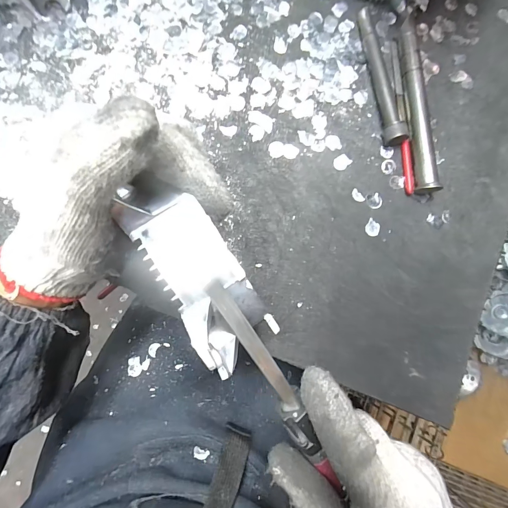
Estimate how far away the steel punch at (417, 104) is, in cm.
33.2
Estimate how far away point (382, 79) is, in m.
0.32
